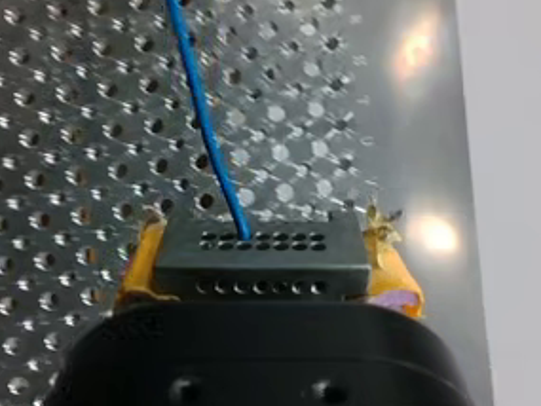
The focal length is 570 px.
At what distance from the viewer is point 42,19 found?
276 millimetres

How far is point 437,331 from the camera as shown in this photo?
0.932 ft

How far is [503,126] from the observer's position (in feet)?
0.951

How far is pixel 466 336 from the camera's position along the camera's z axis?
28.5 centimetres

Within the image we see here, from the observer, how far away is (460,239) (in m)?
0.285

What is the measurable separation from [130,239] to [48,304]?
0.167 ft

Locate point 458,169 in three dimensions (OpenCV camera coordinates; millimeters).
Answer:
(93, -16, 285)

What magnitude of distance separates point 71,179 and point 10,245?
0.144ft

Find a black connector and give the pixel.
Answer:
(259,251)

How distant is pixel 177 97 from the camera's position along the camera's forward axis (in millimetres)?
280

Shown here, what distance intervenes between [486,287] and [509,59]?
4.54 inches

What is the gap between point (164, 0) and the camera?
278mm

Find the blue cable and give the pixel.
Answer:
[200,107]

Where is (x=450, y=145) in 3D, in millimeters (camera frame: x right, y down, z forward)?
(89, -29, 285)

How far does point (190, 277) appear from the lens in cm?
11.0

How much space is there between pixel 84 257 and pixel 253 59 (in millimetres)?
128
